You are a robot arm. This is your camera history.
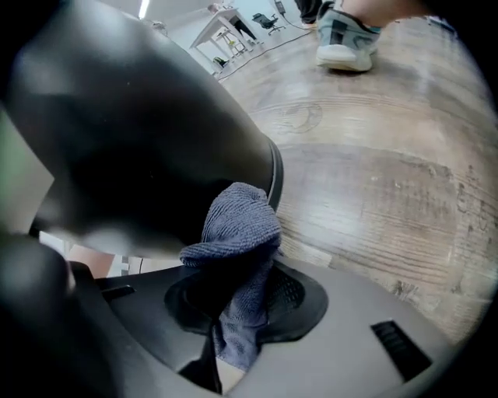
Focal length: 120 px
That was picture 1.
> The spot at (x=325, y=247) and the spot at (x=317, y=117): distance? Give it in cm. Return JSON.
{"value_cm": 15.3}
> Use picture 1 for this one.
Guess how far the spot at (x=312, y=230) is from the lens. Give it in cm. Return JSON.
{"value_cm": 9.3}
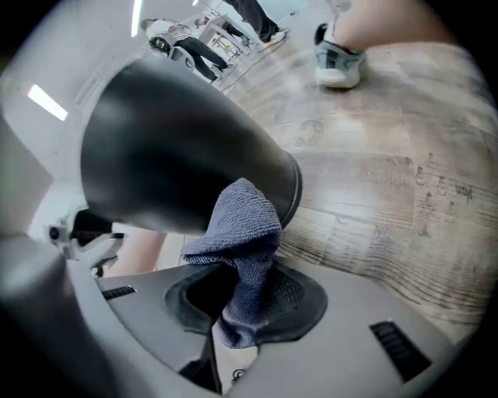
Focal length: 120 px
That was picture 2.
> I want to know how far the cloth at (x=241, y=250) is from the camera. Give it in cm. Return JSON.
{"value_cm": 7.5}
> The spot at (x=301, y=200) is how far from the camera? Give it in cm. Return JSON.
{"value_cm": 19.4}
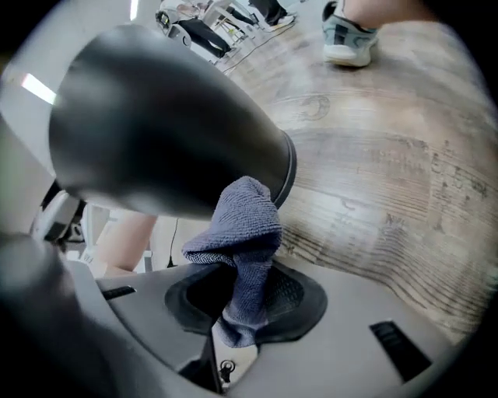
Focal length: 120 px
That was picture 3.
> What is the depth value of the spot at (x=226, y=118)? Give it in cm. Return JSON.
{"value_cm": 9.1}
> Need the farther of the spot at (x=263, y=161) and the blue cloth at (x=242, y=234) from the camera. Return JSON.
{"value": "spot at (x=263, y=161)"}
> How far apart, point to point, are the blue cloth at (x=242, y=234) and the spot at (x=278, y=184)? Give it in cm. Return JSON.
{"value_cm": 11.7}
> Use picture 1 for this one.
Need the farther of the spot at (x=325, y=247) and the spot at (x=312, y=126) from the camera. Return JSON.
{"value": "spot at (x=312, y=126)"}
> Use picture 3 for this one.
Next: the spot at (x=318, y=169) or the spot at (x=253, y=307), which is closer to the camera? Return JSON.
{"value": "spot at (x=253, y=307)"}
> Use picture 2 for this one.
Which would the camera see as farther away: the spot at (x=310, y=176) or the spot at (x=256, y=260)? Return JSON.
{"value": "spot at (x=310, y=176)"}
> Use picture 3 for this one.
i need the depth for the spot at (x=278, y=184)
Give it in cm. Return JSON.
{"value_cm": 16.6}
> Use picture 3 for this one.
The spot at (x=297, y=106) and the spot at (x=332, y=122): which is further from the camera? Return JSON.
{"value": "spot at (x=297, y=106)"}
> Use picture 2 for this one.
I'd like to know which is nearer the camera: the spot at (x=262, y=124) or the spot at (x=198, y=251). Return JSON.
{"value": "spot at (x=198, y=251)"}
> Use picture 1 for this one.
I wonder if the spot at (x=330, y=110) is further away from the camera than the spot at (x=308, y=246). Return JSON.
{"value": true}
